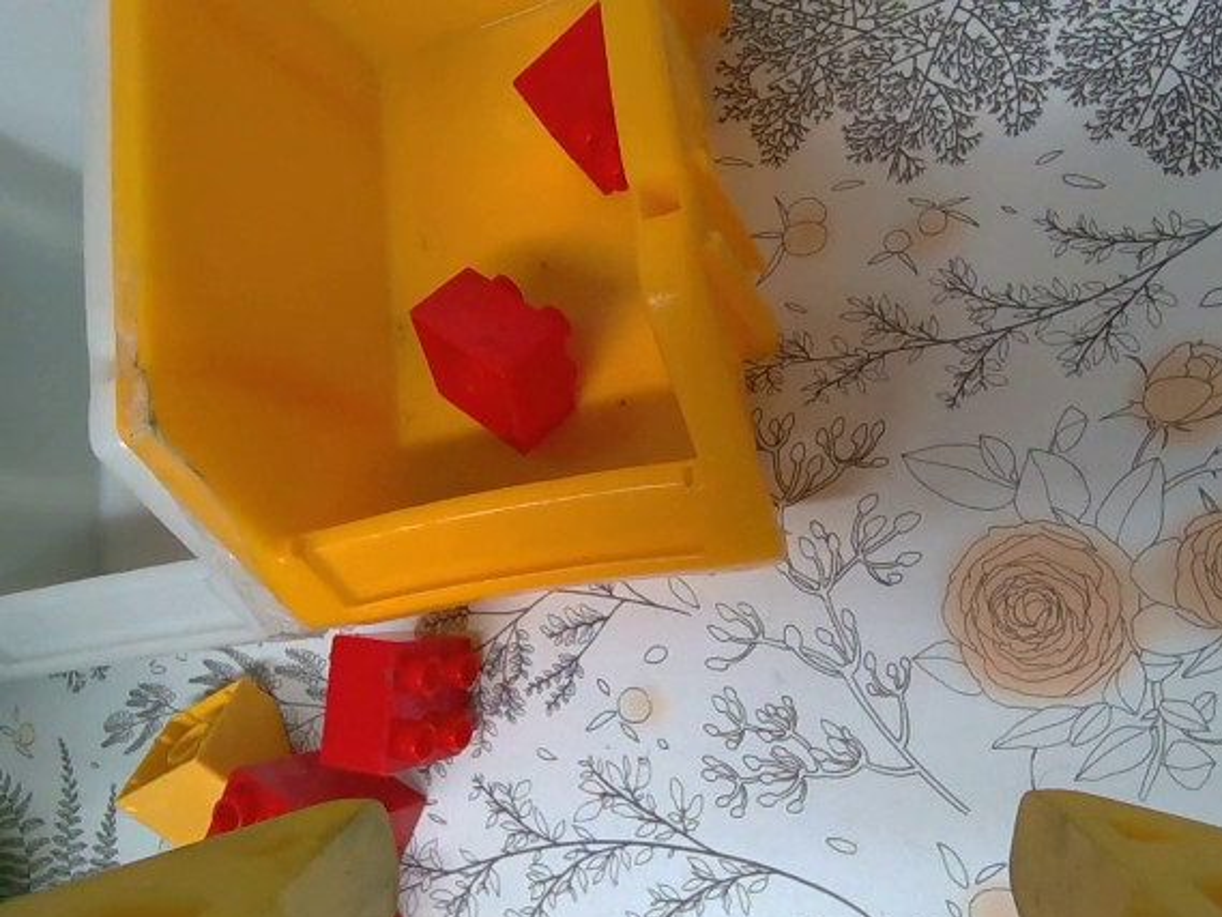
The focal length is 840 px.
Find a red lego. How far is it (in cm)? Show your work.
Pixel: (402, 699)
Opposite edges: (327, 705), (475, 705)
Size in pixels = 475 - 327 = 148 px
Physical size: about 3.8 cm
Depth = focal length * physical size / size in pixels = 840 * 3.8 / 148 = 21.6 cm
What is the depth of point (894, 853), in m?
0.186
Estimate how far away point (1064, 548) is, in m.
0.181
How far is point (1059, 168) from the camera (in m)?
0.189
